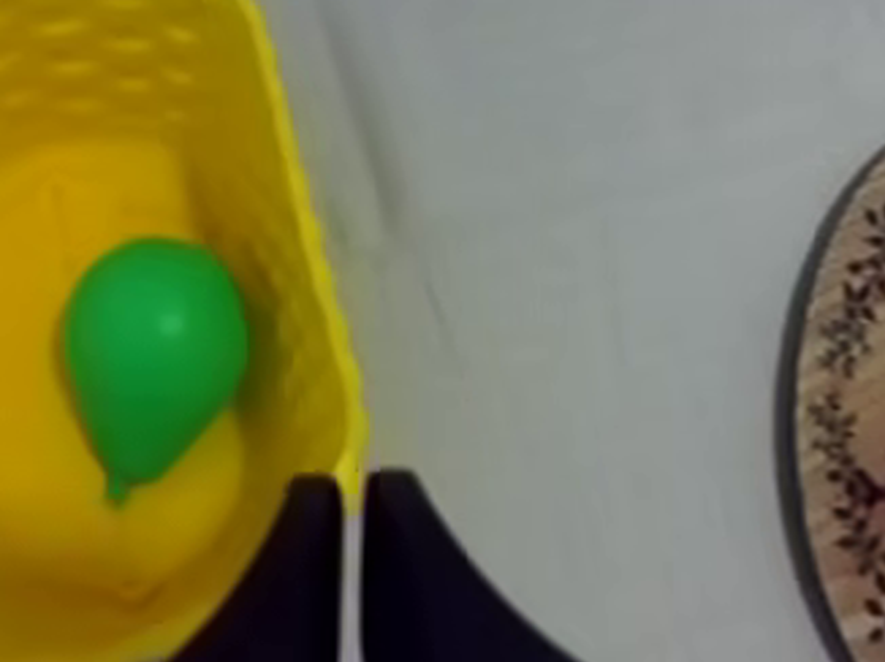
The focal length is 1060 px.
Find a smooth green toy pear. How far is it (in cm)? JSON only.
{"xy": [156, 324], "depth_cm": 34.3}
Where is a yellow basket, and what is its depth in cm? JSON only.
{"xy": [36, 120], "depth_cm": 40.4}
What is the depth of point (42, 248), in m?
0.412
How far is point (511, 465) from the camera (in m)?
0.389
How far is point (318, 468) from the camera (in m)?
0.285
